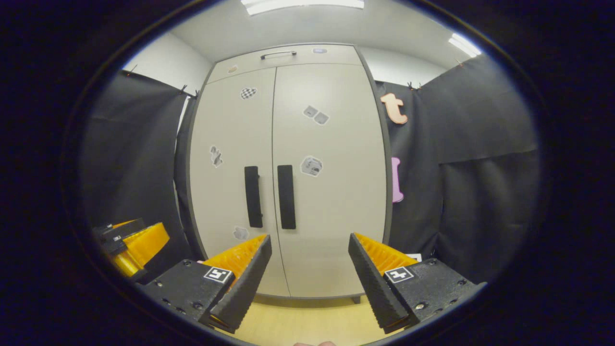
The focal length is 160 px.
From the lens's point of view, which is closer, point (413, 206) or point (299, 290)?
point (299, 290)

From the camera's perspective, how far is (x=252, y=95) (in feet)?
1.07

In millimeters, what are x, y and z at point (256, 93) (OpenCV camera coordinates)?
(-135, -242, 328)

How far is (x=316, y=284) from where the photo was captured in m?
0.34

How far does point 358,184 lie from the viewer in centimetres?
32.1

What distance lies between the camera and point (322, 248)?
33.1cm

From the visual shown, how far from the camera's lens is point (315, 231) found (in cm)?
32.9

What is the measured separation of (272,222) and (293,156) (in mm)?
177

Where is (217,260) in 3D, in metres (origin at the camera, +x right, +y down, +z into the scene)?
(-0.070, 0.073, 0.087)

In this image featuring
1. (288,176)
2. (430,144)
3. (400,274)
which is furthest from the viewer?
(430,144)

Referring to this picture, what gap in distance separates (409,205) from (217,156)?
1.03m

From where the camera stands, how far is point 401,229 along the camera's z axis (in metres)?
0.83

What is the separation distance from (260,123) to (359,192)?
0.28 m

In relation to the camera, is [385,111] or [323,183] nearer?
[323,183]

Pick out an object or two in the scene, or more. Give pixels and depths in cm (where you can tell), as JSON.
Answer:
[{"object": "thin handle", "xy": [278, 54]}, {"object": "tall beige shoe cabinet", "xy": [288, 168], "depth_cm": 29.4}, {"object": "wooden floor", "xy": [298, 322]}]

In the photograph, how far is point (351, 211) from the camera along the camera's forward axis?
32.4cm

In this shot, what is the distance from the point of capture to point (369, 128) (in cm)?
31.5

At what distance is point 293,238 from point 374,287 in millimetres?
287
